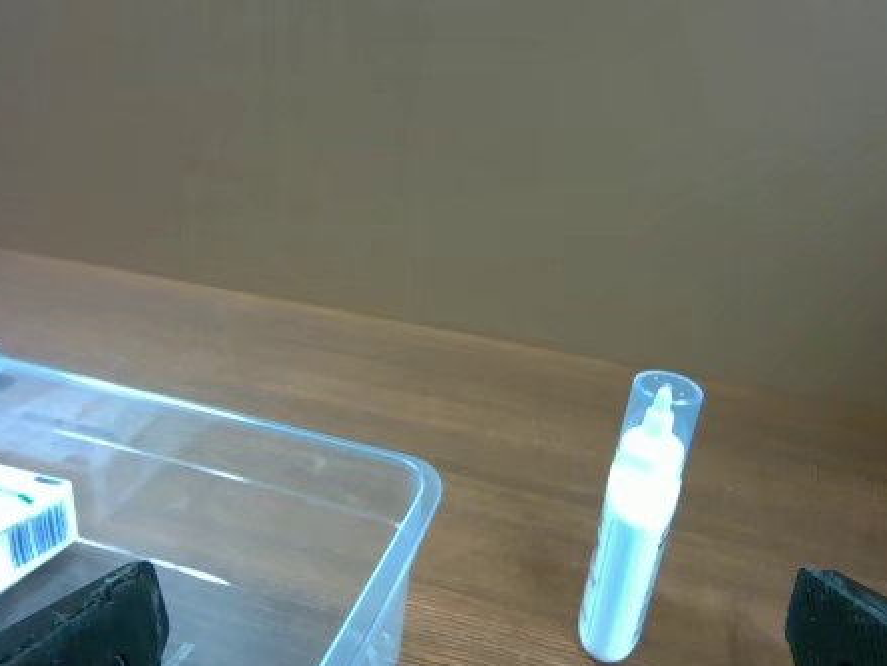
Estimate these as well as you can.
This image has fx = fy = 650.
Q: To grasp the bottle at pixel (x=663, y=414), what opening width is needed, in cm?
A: 2.7 cm
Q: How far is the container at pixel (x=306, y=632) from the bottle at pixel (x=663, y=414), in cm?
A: 19.4 cm
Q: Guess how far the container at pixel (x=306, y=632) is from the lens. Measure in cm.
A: 30.5 cm
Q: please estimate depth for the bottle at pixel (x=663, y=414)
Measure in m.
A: 0.271 m
